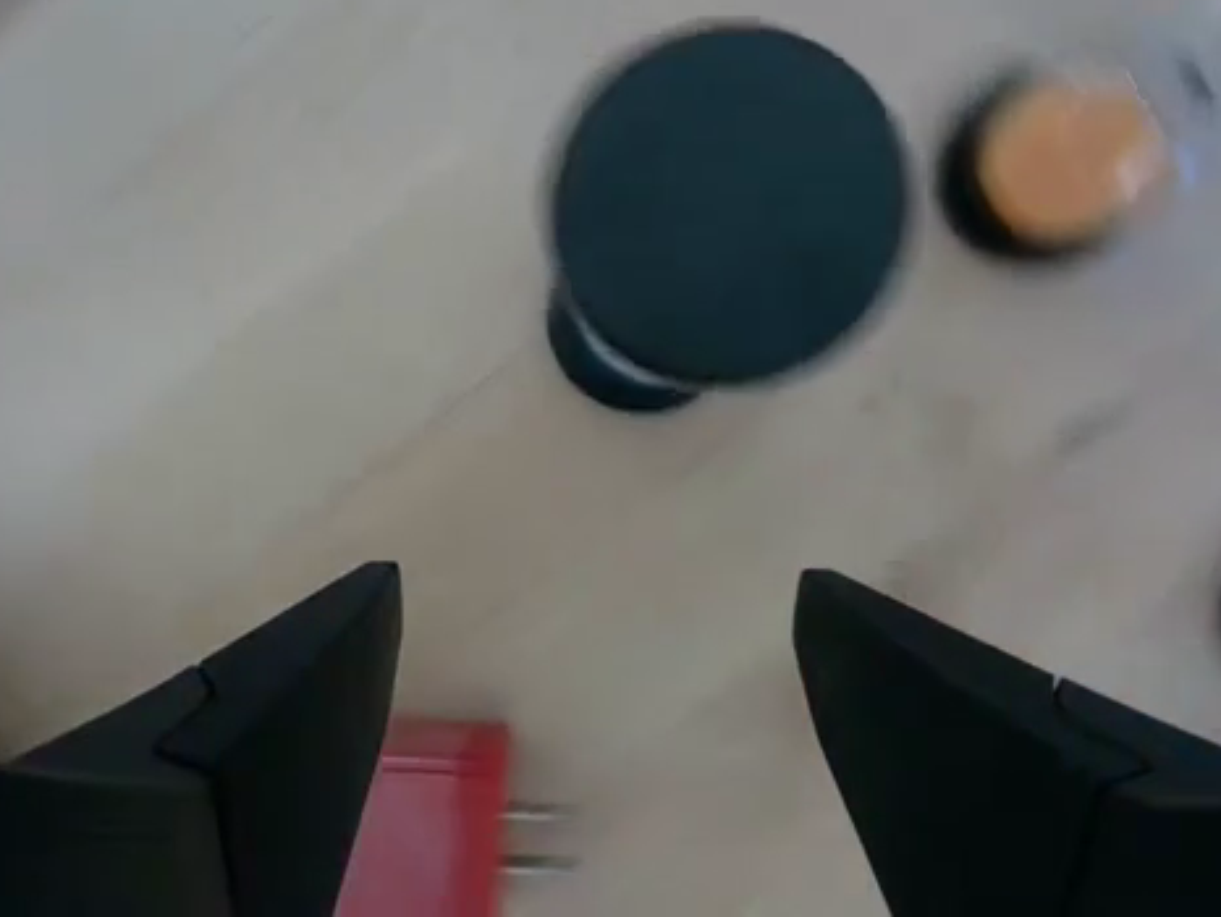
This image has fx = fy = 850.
[request] State whether the red block at (444, 810) lies to the right or left of the black-capped hourglass at (724, 197) as seen in the image.
[reply] left
[request] With respect to the image's vertical axis, is the red block at (444, 810) displaced down or up from the black-capped hourglass at (724, 197)?
[reply] down
[request] Answer farther or closer: relative to the camera, which way must the red block at (444, 810) move to reach the black-capped hourglass at (724, 197)?
[reply] closer
[request] Is the black-capped hourglass at (724, 197) less than 10 cm in width? Reply YES or NO.
[reply] YES
